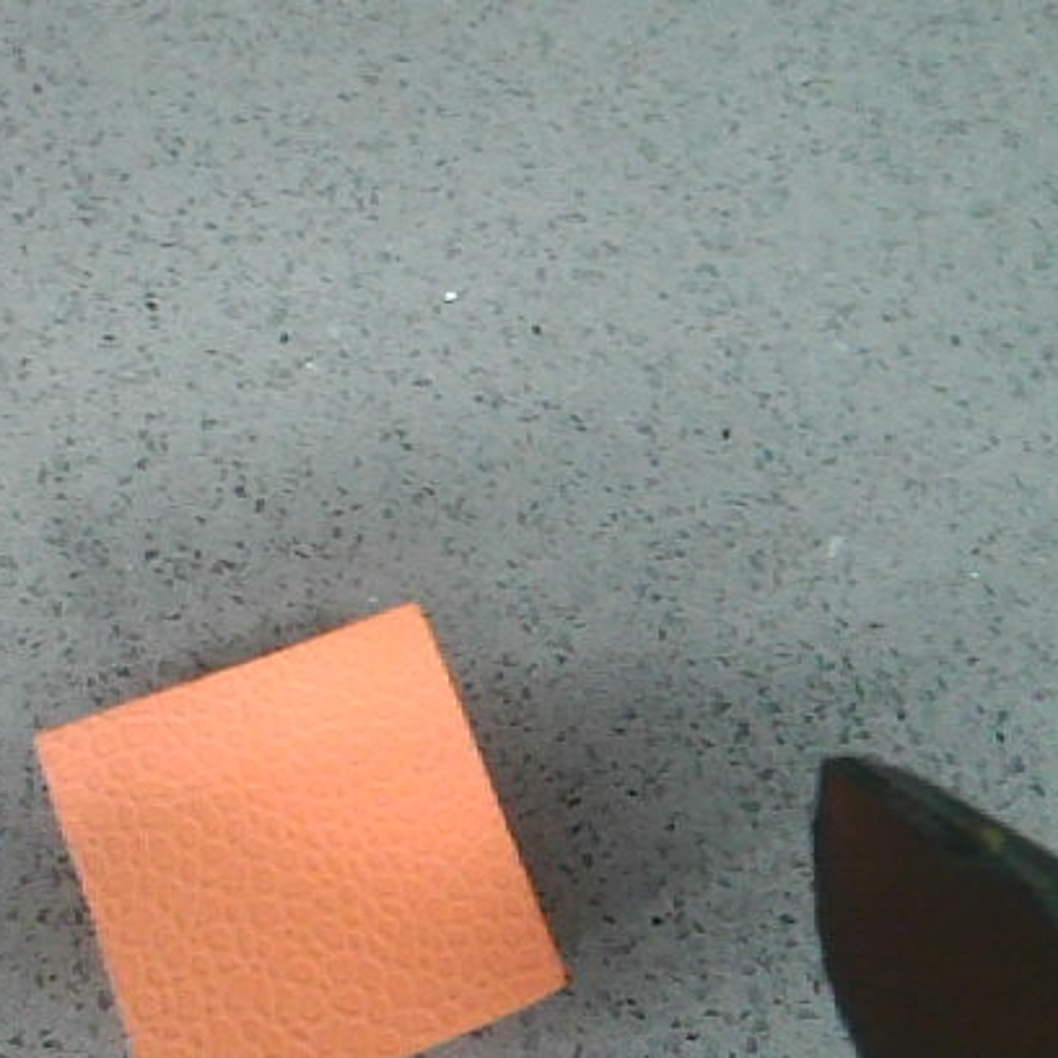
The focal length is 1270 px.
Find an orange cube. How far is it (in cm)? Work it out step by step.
Pixel: (309, 888)
Edge pixels: (103, 946), (491, 794)
Span in pixels = √((491 - 103)² + (946 - 794)²) = 417 px
Physical span ≈ 5.7 cm
Distance from the camera = focal length × physical span / span in pixels = 1270 × 5.7 / 417 = 17.4 cm
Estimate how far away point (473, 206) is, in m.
0.284
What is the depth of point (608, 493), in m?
0.263
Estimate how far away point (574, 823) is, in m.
0.241
